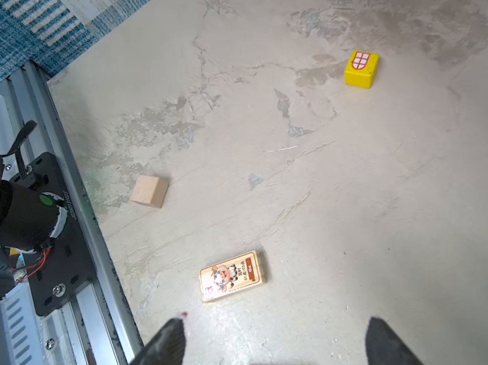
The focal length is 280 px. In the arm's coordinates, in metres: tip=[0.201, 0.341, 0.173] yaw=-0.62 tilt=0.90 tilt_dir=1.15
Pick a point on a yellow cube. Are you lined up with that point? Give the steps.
Yellow cube: pixel (362, 65)
Where the gripper would land if lowered vertically: (316, 321)
Offset right in the image: about 0.066 m
Offset up in the image: about 0.231 m
Image right, in the arm's axes = (cos(yaw), sin(yaw)) = (cos(-0.62), sin(-0.62)) = (0.814, -0.581)
Image up, in the arm's axes = (-sin(yaw), cos(yaw)) = (0.581, 0.814)
Move = offset right * image right + offset up * image up = 0.066 * (0.814, -0.581) + 0.231 * (0.581, 0.814) = (0.188, 0.150) m
Goal = tip + move = (0.201, 0.341) + (0.188, 0.150) = (0.389, 0.491) m
Length of the move = sqrt(0.188^2 + 0.150^2) = 0.241 m
Lined up (within 0.02 m)? 0.241 >= 0.02, so no
